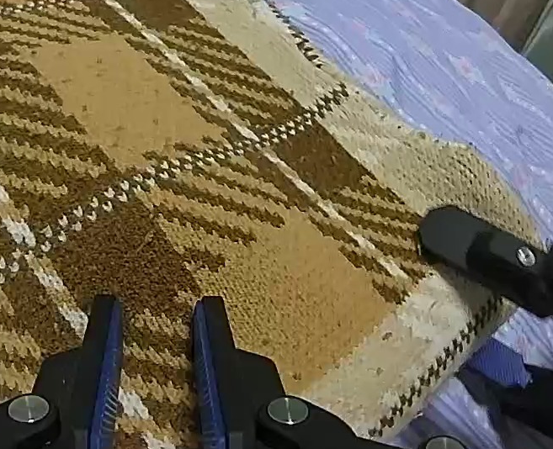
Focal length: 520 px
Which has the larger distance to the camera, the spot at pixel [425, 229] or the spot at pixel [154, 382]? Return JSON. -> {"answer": "spot at pixel [425, 229]"}
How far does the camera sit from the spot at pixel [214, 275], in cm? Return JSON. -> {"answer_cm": 12.4}
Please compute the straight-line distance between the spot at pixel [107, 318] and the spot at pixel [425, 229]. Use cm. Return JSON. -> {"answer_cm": 10.1}
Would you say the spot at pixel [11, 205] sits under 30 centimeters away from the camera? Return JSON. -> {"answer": true}
